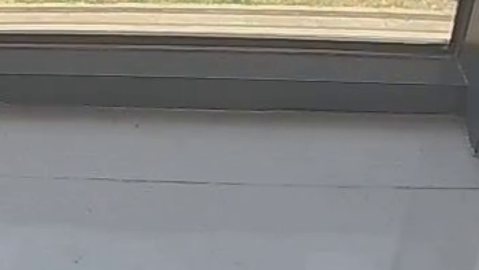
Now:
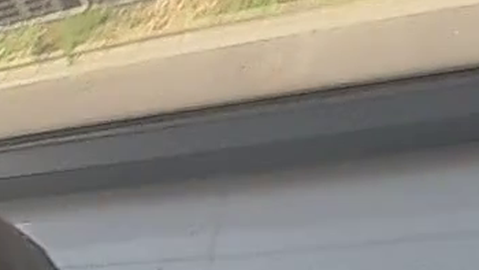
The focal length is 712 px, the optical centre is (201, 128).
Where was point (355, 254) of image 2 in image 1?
[115, 188]
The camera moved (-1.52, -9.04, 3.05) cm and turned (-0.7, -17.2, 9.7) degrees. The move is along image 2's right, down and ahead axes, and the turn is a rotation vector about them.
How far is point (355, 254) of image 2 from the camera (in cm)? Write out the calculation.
Same point in image 1: (115, 188)
Lens distortion: small
Without the rotation = (115, 188) rotated by (0.7, 17.2, -9.7) degrees = (340, 175)
Disparity in y = 175 − 254 = -79 px
Pixels from centre = 175 − 128 = 47 px
Depth = (focal length × move down − pixels from centre × move ahead) / disparity = (712 × (-9.04) − 47 × 3.05) / (-79) = (-6436.48 − 143.35) / (-79) = -6579.83 / (-79) = 83.3 cm
